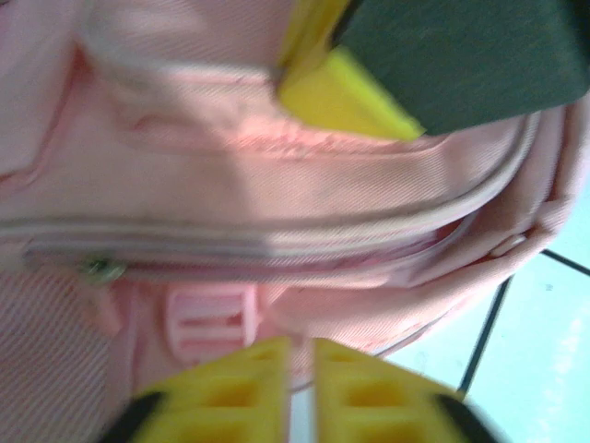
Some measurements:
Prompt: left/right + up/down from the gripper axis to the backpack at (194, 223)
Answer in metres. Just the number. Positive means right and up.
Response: -0.033, 0.021

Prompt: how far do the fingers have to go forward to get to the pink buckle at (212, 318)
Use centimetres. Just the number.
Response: 3.3

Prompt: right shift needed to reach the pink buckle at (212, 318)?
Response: No

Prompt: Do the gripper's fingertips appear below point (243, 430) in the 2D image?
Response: No

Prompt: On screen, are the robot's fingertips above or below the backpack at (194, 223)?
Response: Below

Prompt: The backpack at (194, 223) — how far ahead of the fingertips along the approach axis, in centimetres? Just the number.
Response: 3.4

